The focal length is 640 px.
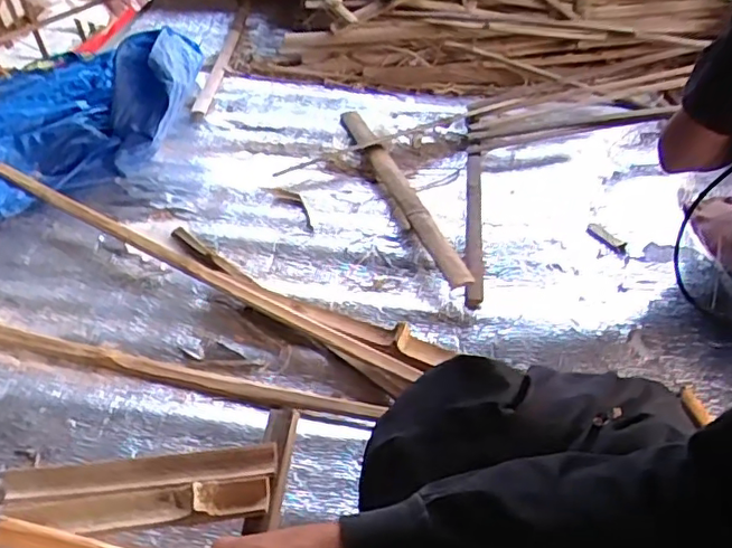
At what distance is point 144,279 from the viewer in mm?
888

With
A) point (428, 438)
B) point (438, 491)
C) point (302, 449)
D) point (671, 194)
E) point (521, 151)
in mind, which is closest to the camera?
point (438, 491)

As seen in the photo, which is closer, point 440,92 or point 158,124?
point 158,124

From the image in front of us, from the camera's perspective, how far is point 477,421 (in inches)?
21.14

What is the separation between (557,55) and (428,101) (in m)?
0.333

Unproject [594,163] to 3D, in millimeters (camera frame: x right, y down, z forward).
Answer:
(383, -185, 1071)

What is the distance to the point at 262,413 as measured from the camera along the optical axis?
723 millimetres

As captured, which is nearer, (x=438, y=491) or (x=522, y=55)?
(x=438, y=491)

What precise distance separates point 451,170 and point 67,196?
60.1 centimetres

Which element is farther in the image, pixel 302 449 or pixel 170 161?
pixel 170 161

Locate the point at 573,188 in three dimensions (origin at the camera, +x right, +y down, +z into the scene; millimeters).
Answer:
(333, -137, 1026)

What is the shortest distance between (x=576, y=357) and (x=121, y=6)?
1.944 meters

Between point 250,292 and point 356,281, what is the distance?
0.488ft

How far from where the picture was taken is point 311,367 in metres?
0.784

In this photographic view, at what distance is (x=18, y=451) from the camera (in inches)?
27.06

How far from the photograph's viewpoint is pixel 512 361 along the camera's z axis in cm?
77.6

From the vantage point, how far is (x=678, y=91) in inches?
44.74

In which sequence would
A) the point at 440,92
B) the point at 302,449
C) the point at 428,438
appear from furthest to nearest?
the point at 440,92 → the point at 302,449 → the point at 428,438

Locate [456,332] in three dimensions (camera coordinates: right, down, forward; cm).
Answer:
(11.4, 7.4, 81.0)

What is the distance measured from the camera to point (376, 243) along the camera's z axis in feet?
3.076

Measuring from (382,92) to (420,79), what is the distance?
102 millimetres

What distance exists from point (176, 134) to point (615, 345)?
2.625 ft

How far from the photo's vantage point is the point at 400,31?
132.8 centimetres
